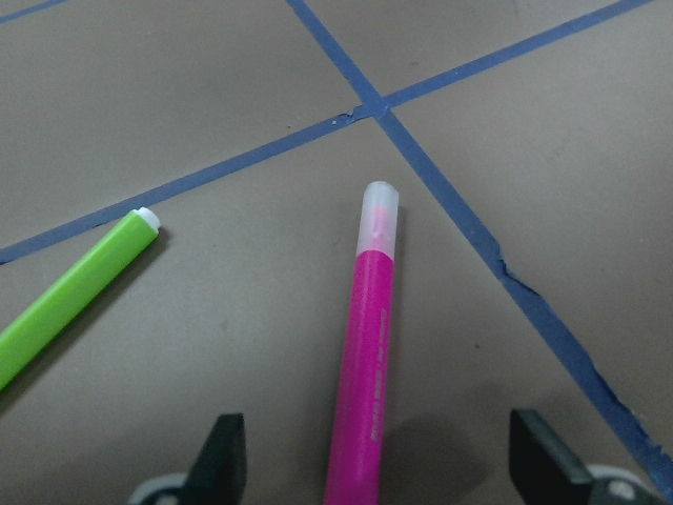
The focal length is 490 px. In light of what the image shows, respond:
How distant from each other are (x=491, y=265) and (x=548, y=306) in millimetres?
26

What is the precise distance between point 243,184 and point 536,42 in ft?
0.58

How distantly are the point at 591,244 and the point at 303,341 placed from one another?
0.12 metres

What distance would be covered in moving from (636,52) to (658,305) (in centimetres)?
15.0

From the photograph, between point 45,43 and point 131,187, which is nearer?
point 131,187

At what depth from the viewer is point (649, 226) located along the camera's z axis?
19.3 cm

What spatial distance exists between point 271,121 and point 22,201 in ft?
0.44

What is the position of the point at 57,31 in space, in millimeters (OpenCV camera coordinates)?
(-203, -155, 344)

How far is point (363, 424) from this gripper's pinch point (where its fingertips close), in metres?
0.007

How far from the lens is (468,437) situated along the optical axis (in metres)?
0.16

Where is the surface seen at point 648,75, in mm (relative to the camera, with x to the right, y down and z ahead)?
(152, -87, 240)

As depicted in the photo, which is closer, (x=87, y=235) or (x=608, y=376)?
(x=608, y=376)

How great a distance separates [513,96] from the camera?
0.24m

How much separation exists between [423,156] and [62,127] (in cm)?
20.8

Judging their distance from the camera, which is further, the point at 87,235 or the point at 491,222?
the point at 87,235

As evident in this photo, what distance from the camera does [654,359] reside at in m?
0.17

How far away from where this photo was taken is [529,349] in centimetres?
17.3

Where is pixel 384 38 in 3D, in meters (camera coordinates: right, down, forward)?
(0.025, -0.124, 0.286)

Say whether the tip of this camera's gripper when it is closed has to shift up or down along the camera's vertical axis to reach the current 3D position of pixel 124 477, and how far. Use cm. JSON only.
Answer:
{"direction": "down", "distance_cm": 1.9}

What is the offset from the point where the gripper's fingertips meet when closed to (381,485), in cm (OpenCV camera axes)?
(0.1, 1.5, -0.5)

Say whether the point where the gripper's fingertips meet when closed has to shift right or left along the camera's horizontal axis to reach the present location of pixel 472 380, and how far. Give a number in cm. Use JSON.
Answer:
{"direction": "right", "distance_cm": 3.5}

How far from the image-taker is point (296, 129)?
252mm

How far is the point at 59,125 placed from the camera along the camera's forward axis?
11.09 inches

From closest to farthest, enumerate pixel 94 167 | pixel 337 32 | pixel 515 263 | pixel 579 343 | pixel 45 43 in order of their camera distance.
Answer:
1. pixel 579 343
2. pixel 515 263
3. pixel 94 167
4. pixel 337 32
5. pixel 45 43

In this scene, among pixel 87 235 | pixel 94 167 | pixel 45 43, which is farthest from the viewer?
pixel 45 43

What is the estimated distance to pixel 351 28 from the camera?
0.30m

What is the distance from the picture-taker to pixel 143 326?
199 millimetres
